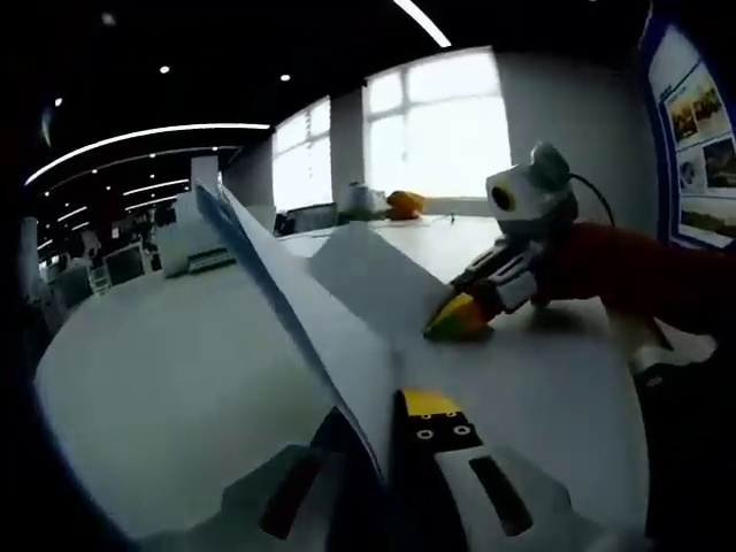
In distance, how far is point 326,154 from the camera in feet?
10.22

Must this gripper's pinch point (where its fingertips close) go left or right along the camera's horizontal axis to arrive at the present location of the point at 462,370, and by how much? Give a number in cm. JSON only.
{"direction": "right", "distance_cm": 5.4}

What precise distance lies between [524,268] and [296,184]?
4.10 metres

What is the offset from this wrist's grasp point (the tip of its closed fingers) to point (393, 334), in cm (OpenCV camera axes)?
(0.7, -0.5, 6.5)

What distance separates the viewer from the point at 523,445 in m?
0.09

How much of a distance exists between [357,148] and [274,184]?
7.021 ft

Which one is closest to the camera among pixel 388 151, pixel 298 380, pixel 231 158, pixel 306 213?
pixel 298 380

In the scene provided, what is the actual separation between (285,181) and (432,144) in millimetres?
2744

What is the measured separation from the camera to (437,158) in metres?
2.27

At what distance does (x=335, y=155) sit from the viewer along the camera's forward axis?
2.95 meters

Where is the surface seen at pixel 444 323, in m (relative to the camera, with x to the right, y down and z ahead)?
(0.045, 0.038, 0.191)

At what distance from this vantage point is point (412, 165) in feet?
8.05

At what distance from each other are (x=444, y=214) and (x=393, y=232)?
1.63 meters

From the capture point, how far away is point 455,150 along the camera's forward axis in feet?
7.00

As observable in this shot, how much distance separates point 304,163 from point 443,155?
7.603ft

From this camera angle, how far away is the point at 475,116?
189.7cm

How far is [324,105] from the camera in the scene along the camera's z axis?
2.90m

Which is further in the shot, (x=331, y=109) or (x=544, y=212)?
(x=331, y=109)

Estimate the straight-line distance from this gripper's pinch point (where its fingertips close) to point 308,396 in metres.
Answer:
0.06

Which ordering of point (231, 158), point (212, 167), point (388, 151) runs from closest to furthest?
point (388, 151) → point (212, 167) → point (231, 158)

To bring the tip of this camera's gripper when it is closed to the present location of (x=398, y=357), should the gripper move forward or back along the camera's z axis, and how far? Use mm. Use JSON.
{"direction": "forward", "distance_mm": 47}

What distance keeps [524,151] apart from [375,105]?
1872 mm

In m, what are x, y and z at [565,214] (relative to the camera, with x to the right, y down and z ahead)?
(0.150, -0.053, 0.161)

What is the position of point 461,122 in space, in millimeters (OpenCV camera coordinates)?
(730, -1543, 2000)

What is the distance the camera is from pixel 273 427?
0.11 meters

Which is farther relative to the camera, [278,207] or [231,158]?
[231,158]

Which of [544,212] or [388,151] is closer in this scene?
[544,212]
